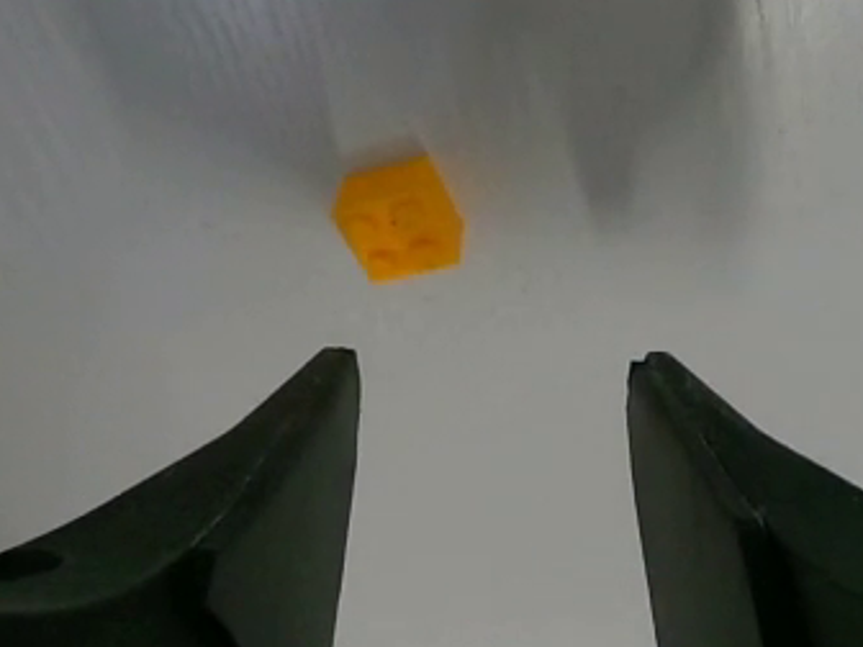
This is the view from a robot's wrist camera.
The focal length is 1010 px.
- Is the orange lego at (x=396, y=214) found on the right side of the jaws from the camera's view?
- no
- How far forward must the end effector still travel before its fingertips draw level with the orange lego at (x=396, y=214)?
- It's 0.023 metres.
